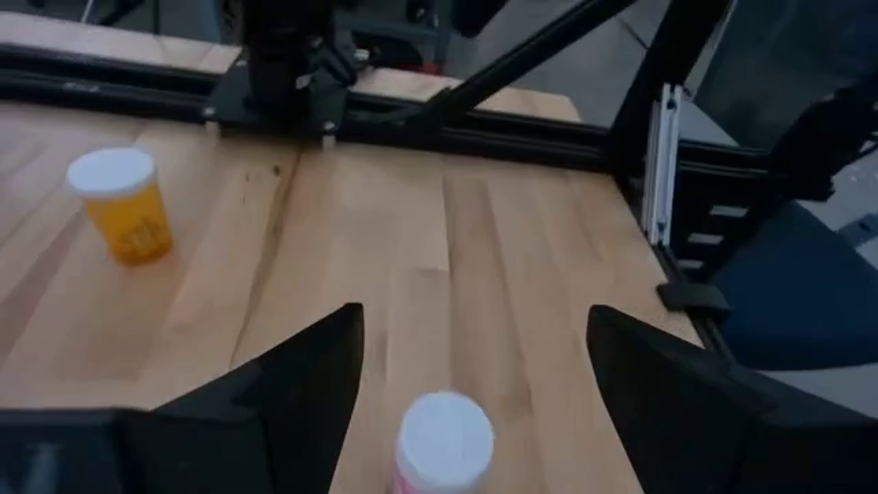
From the hand's current position, the white cap located at (111, 173) is to the left.
Looking down the gripper's axis, the fingertips are behind the white cap located at (111, 173) by 16.6 centimeters.
